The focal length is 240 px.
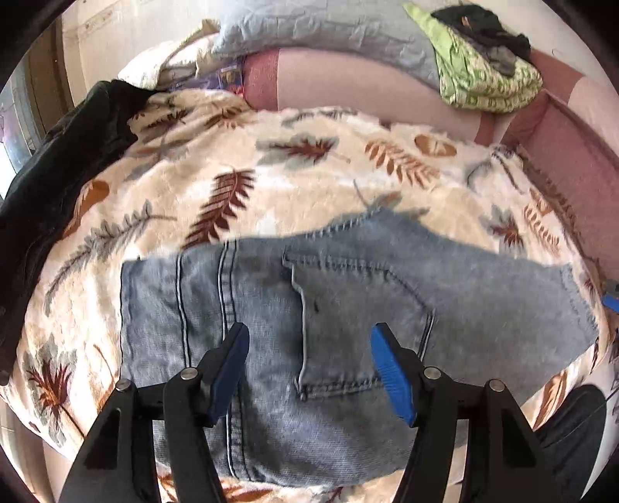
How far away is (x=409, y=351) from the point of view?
0.280 ft

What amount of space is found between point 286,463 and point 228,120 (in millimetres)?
546

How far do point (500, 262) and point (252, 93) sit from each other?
63.3 centimetres

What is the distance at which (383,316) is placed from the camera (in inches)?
7.24

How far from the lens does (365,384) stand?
143mm

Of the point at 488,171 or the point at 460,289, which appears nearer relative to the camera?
the point at 460,289

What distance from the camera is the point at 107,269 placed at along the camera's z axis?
19.3cm

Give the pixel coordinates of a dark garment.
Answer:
[58, 185]

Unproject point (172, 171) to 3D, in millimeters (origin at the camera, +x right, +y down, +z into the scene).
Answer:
(-189, -131, 272)

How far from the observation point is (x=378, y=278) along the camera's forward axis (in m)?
0.21

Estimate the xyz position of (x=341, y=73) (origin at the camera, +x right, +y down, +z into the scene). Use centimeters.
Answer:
(8.3, -47.7, 44.2)

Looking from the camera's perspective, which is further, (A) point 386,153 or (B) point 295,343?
(A) point 386,153

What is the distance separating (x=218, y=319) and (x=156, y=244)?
136mm

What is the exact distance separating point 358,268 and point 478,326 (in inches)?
5.29

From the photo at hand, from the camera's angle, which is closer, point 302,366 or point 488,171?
point 302,366

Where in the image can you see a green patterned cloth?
(484, 77)

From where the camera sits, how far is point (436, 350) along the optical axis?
168mm

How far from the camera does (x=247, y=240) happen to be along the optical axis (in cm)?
19.9

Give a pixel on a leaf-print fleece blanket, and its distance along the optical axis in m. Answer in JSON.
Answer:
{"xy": [240, 154], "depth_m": 0.336}

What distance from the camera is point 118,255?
20.5cm
